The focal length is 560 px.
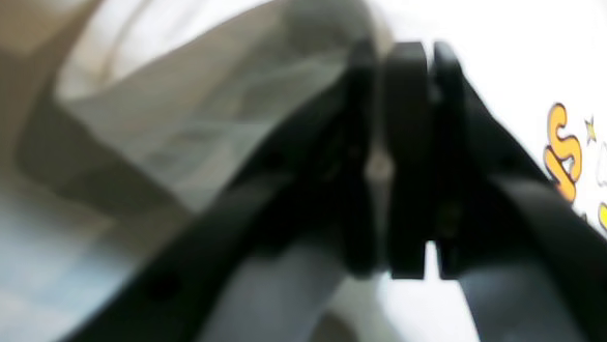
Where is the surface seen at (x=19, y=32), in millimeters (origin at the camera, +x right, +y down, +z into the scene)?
(-72, -36, 156)

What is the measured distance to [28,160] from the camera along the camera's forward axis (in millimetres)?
158

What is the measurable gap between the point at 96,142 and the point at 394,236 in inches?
4.00

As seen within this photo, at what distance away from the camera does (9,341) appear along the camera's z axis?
0.156m

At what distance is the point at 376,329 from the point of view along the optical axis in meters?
0.239

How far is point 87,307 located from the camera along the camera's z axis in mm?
167

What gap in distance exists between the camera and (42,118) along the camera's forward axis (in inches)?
6.28

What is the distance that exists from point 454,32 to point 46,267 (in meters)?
0.207

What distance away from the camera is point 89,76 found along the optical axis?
167 mm

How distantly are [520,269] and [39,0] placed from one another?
14.3cm

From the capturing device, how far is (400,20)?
0.250m

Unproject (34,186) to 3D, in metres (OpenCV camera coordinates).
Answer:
(-0.067, 0.003, 0.159)

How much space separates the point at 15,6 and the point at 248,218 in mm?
113

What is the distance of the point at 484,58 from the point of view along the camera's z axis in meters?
0.292

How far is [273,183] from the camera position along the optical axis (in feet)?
0.277

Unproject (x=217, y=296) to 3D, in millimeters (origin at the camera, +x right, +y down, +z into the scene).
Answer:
(-9, 14, 67)

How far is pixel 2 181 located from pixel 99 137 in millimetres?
25
